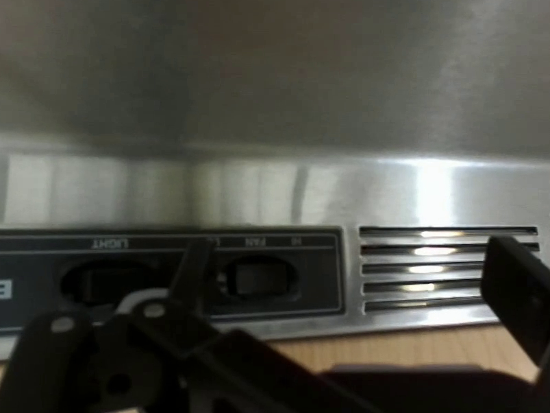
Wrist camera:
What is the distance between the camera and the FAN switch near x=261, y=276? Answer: 16.0 cm
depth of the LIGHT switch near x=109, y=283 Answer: 14.5 cm
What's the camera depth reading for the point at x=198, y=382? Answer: 9.5 cm
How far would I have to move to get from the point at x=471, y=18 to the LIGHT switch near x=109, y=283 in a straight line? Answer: 11.9 cm
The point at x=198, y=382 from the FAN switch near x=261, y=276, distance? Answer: 6.7 cm
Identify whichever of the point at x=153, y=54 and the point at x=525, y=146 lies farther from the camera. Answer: the point at x=525, y=146
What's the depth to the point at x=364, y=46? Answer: 12.8 cm
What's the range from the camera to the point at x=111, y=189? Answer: 15.1 cm
